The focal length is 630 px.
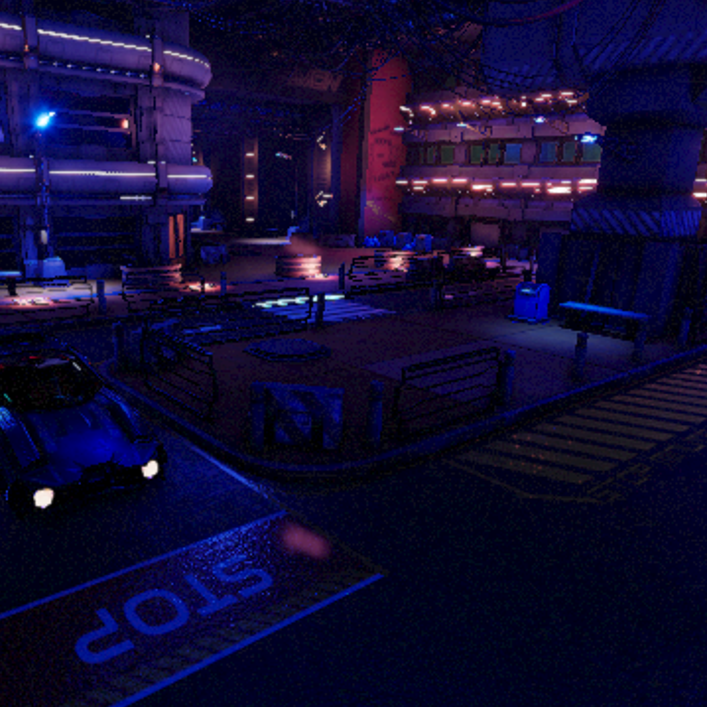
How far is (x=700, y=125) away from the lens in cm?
1990

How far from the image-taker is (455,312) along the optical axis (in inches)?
859

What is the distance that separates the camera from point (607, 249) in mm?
19820

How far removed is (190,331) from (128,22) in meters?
14.9

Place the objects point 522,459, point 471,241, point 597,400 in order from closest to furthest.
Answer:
point 522,459 → point 597,400 → point 471,241

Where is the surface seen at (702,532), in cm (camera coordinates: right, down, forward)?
(447, 235, 849)

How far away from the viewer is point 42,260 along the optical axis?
2300 cm

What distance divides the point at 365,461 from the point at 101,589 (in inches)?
169

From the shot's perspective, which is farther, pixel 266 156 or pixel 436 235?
pixel 266 156

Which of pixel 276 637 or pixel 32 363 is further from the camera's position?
pixel 32 363

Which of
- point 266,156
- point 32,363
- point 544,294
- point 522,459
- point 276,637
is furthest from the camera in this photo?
point 266,156

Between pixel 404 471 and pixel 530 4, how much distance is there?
18.5 m

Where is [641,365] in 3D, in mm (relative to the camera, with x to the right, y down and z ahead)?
(6918, 336, 15982)

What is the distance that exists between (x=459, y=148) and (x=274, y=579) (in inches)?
1551

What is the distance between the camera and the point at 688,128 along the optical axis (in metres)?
19.6

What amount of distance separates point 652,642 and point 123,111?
26215 millimetres

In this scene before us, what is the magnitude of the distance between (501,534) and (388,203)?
39257mm

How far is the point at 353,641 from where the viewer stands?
19.6 feet

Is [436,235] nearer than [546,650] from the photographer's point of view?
No

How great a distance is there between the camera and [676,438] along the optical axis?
1179cm

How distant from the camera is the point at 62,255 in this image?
81.9 feet

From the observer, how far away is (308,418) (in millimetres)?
9910

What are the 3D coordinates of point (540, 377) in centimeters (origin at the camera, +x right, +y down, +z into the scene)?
(413, 57, 1452)
